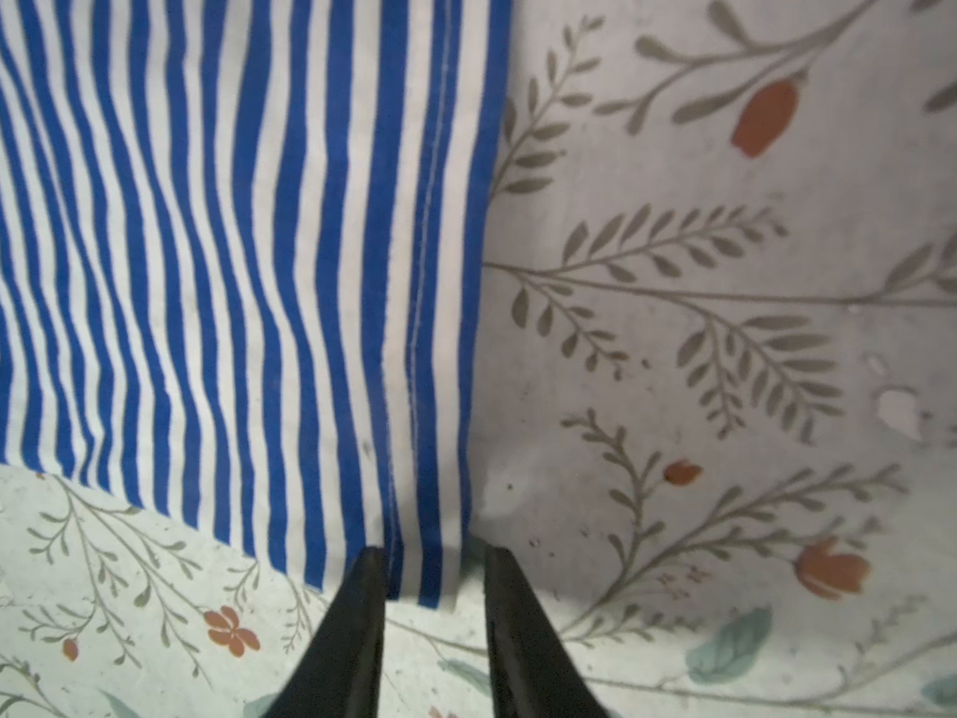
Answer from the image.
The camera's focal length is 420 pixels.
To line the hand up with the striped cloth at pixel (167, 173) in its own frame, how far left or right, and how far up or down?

left 63 mm; up 76 mm

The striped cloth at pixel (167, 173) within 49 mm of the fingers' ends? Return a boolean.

false

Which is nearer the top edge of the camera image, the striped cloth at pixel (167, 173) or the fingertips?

the striped cloth at pixel (167, 173)

